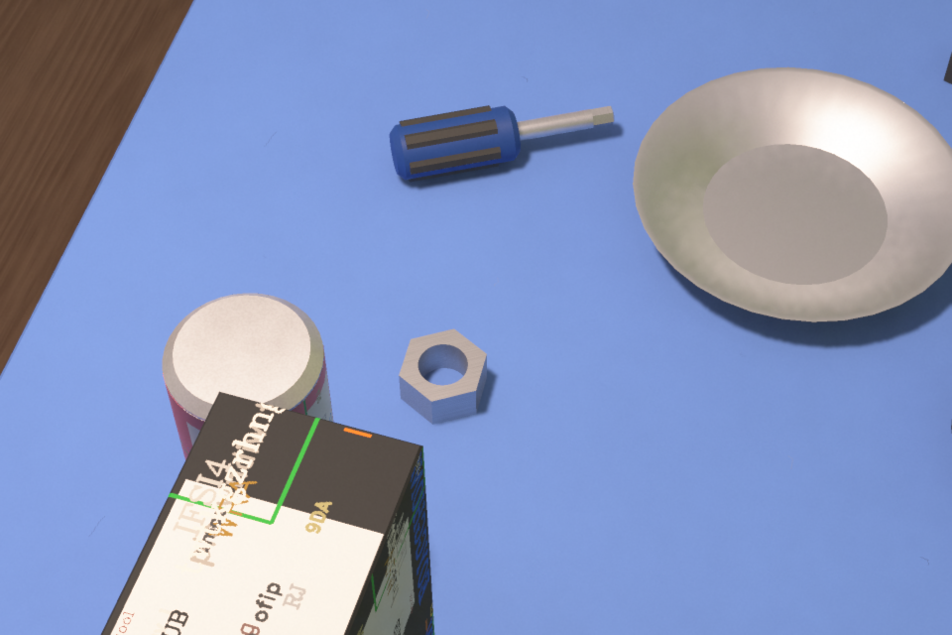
distance camera the screwdriver located at 476,138
Answer:
78.0 cm
Is the spot at 465,162 or is the spot at 214,306 the farther one from the camera?
Answer:
The spot at 465,162
Tell me the distance from the viewpoint to the plate located at 797,193.
Answer:
78.4 cm
Depth to the nut located at 437,357, please.
Answer:
72.8 cm
Distance from the screwdriver located at 476,138 to the plate located at 797,193?
Answer:
14.5 cm
Which one is closer up, the spot at 496,297 or the spot at 23,298?
Answer:
The spot at 496,297
